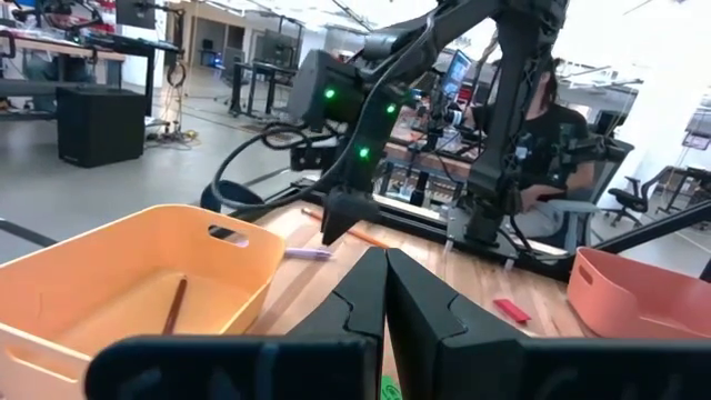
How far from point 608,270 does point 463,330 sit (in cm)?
61.7

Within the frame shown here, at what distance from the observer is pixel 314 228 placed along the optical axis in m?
0.59

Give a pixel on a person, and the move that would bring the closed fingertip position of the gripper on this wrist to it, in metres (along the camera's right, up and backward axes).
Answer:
(550, 123), offset (0.297, 0.146, -0.460)

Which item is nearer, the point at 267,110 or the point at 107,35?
the point at 107,35

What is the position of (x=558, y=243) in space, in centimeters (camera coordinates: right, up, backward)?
(36.3, -7.4, -64.7)

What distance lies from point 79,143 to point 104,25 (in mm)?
1463

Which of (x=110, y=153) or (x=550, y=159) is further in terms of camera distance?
(x=110, y=153)

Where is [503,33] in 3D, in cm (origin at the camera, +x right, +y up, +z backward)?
(18.9, 22.0, -46.3)

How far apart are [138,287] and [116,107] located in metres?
3.07

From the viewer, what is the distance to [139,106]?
9.854 ft

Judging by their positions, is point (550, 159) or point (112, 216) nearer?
point (550, 159)

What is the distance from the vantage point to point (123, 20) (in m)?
3.44

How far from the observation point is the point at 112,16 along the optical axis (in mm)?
3396

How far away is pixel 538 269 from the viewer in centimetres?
61.9

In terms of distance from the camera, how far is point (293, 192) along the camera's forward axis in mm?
700

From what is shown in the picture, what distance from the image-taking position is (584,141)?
55.4 centimetres

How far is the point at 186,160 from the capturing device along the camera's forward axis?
3.41 meters

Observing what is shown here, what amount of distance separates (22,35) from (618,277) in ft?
12.91
